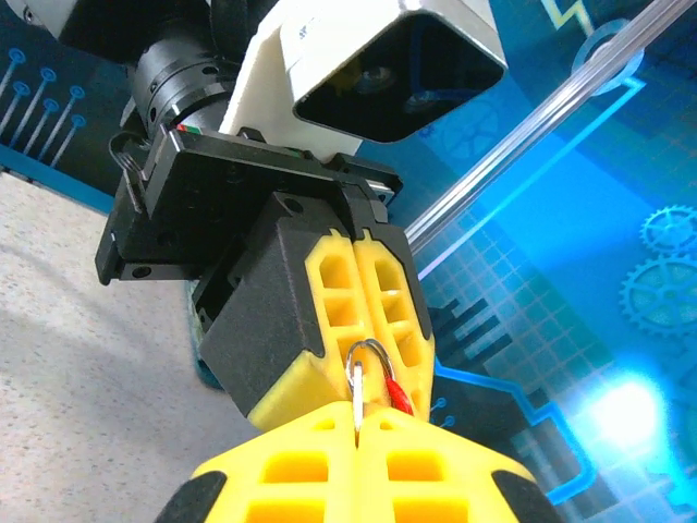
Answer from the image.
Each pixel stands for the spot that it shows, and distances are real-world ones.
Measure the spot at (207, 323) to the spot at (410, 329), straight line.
7 centimeters
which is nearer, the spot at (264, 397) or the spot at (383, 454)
the spot at (383, 454)
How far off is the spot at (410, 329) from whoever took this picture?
13 centimeters
